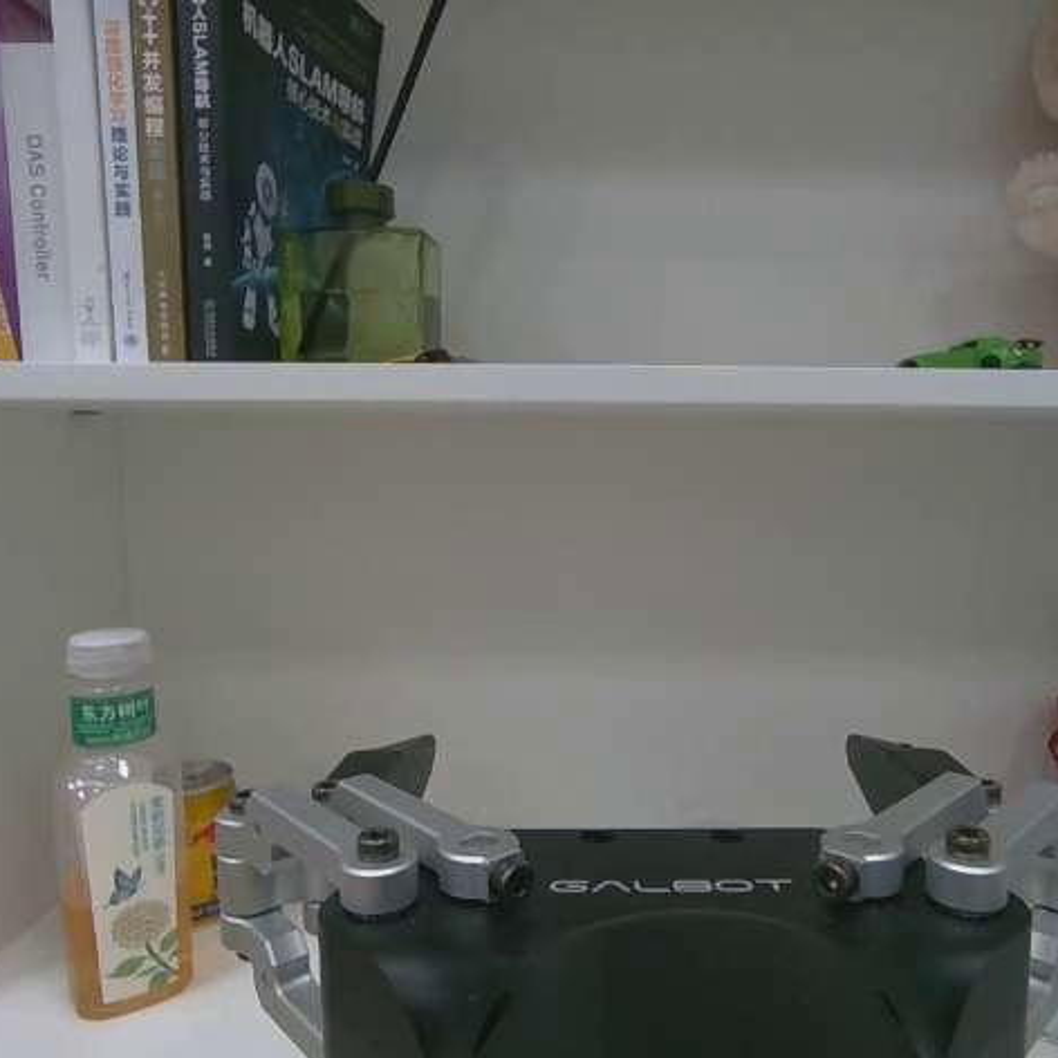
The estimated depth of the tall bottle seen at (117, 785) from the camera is 46.3 centimetres.
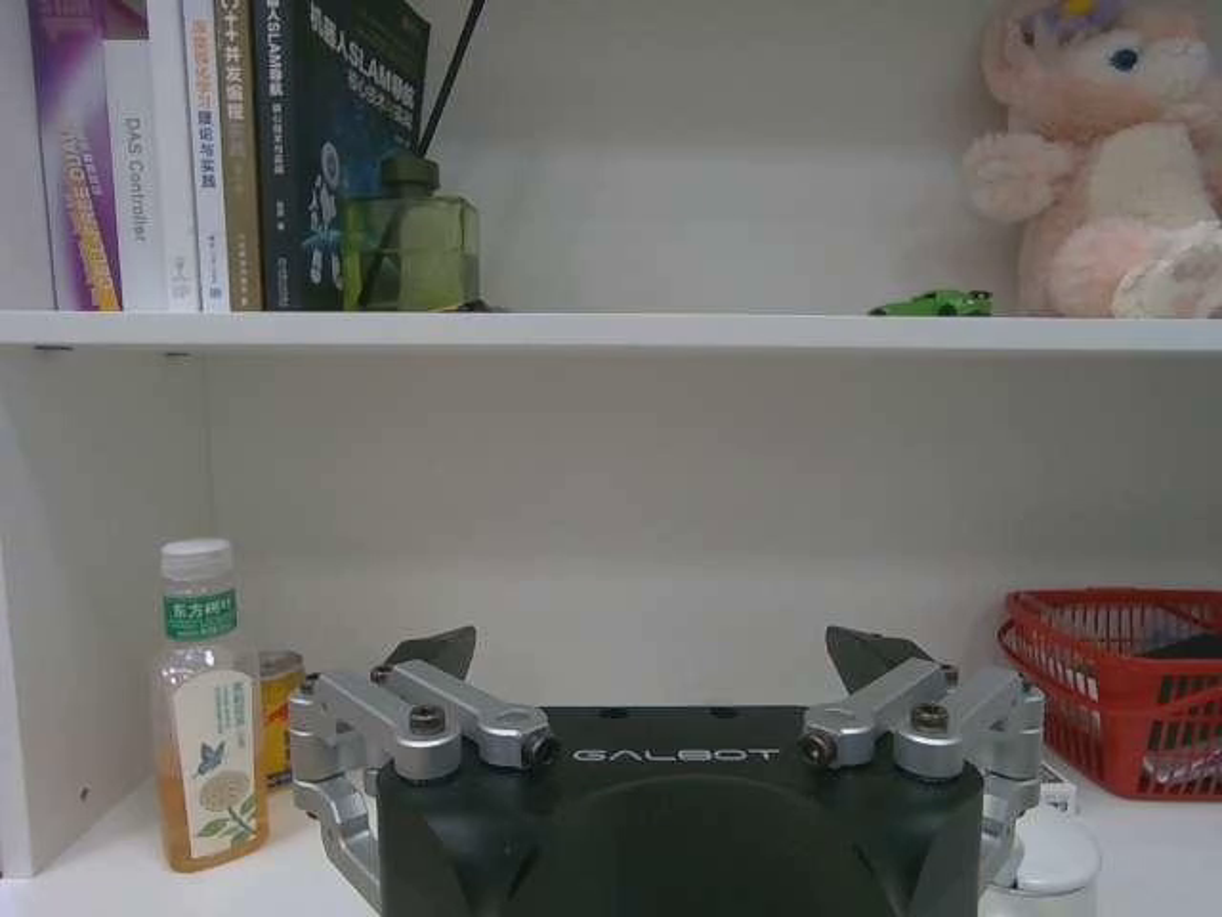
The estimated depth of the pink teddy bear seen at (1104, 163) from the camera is 55.7 centimetres.
